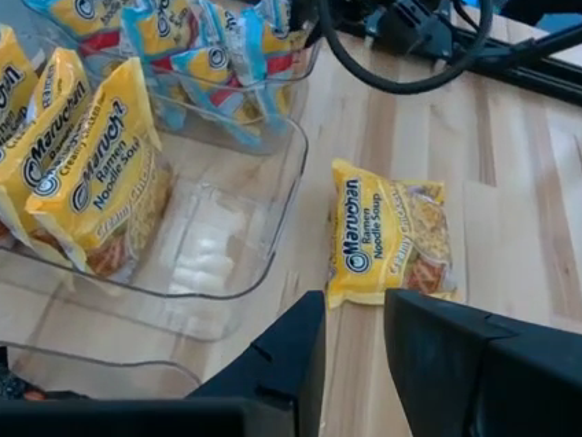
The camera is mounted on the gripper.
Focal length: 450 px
Q1. Give me the depth of pixel x=450, y=281. I need it in millimeters. Answer in JSON.
A1. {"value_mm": 382}

Q2. What's the distance between pixel x=135, y=194 and pixel x=450, y=281, in millimeters? Answer in JSON.
A2. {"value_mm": 274}

Q3. between pixel x=442, y=90 and pixel x=235, y=337 which is further from camera
Answer in JSON.
A3. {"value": "pixel x=442, y=90"}

Q4. Where along the depth axis is pixel x=238, y=231, counting from the camera, in millimeters? Answer in JSON.
A4. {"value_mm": 421}

Q5. Depth reading at pixel x=393, y=221, in millimeters? Answer in JSON.
A5. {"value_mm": 417}

Q6. how far is it pixel x=575, y=146 to pixel x=442, y=90
I need it in millimeters. Answer in JSON.
A6. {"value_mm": 200}

Q7. Distance from camera: which is greater, pixel x=575, y=146 or pixel x=135, y=194? Answer in JSON.
A7. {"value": "pixel x=575, y=146"}

